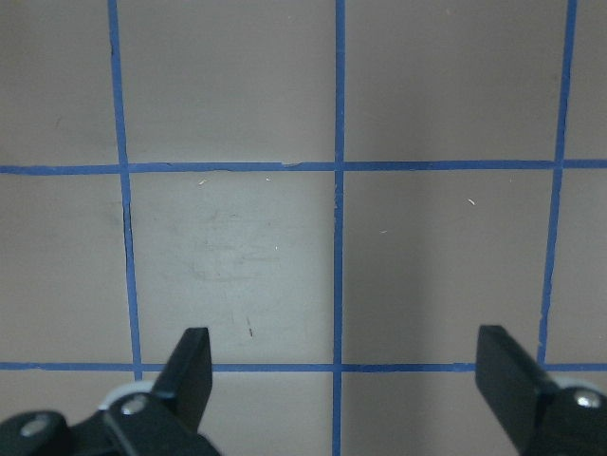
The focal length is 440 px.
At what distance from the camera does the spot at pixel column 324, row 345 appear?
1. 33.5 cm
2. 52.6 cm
2
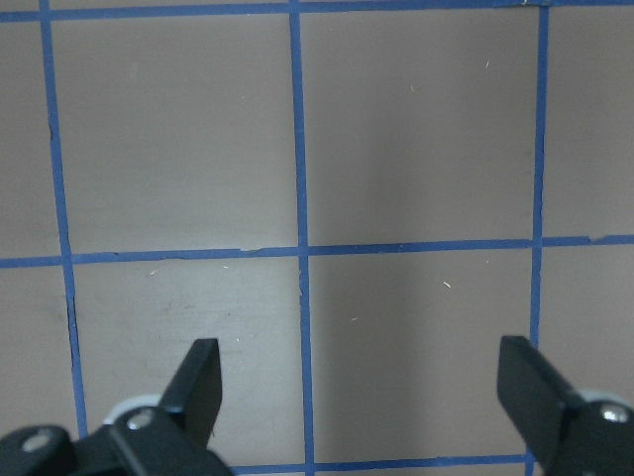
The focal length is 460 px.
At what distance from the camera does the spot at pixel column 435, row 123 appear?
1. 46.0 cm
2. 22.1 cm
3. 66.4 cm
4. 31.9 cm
1
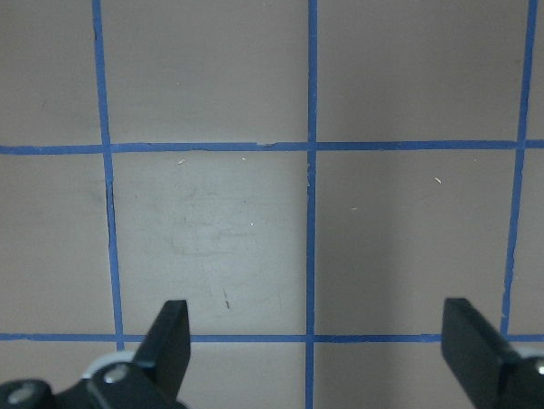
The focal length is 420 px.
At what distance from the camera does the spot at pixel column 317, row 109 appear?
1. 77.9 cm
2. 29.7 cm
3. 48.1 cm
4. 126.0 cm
3
